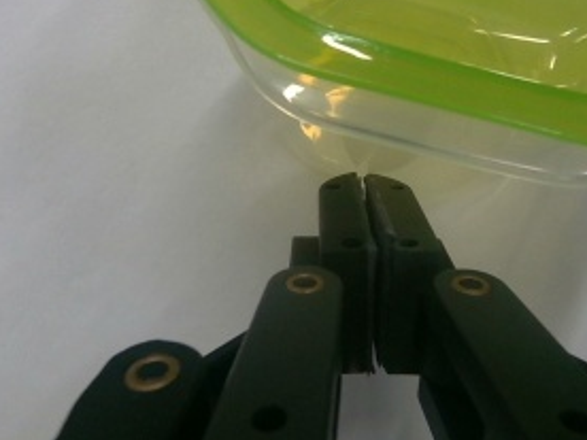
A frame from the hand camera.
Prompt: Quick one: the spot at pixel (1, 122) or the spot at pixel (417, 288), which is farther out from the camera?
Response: the spot at pixel (1, 122)

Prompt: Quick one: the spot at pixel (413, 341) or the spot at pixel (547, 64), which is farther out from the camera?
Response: the spot at pixel (547, 64)

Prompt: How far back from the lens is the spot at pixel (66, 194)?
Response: approximately 4.7 in

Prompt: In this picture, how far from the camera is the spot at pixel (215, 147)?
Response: approximately 4.9 in

